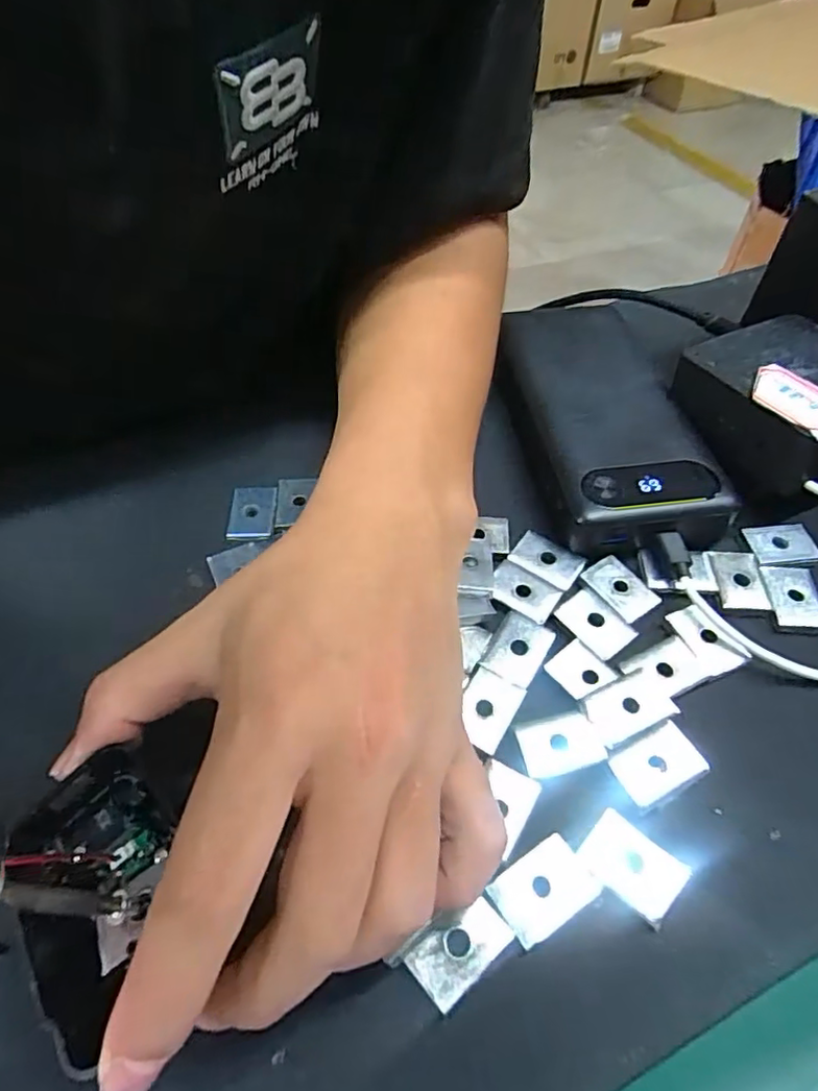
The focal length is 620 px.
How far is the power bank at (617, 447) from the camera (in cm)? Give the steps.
Edges: (539, 309), (693, 548)
Physical size ≈ 13.7 cm
Size in pixels = √((693 - 539)² + (548 - 309)²) = 284 px
Distance from the camera = focal length × physical size / size in pixels = 620 × 13.7 / 284 = 29.9 cm
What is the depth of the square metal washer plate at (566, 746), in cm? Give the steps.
Edges: (521, 756), (597, 734)
Physical size ≈ 2.7 cm
Size in pixels = √((597 - 521)² + (756 - 734)²) = 79 px
Distance from the camera = focal length × physical size / size in pixels = 620 × 2.7 / 79 = 21.2 cm
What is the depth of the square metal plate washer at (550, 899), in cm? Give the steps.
Edges: (505, 921), (581, 861)
Physical size ≈ 2.9 cm
Size in pixels = √((581 - 505)² + (921 - 861)²) = 97 px
Distance from the camera = focal length × physical size / size in pixels = 620 × 2.9 / 97 = 18.5 cm
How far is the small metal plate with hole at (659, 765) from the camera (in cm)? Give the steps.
Edges: (622, 788), (694, 745)
Physical size ≈ 2.8 cm
Size in pixels = √((694 - 622)² + (788 - 745)²) = 84 px
Distance from the camera = focal length × physical size / size in pixels = 620 × 2.8 / 84 = 20.7 cm
